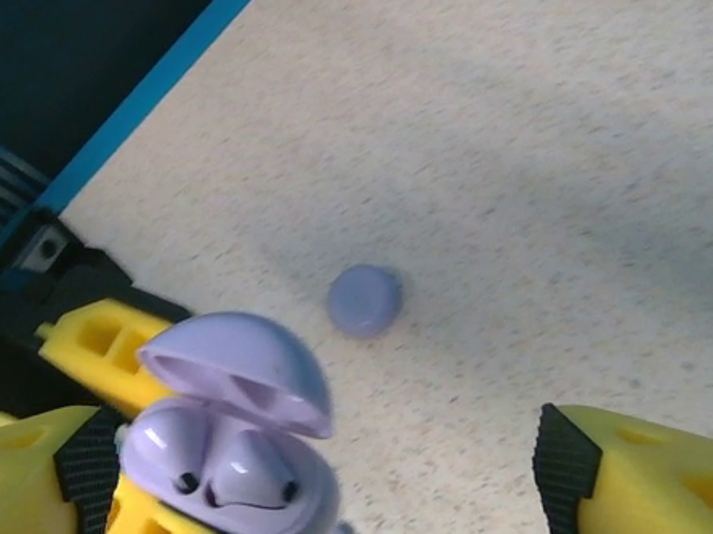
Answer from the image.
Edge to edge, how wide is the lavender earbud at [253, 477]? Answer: 1.5 cm.
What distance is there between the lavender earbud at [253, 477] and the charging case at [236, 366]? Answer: 2.1 cm.
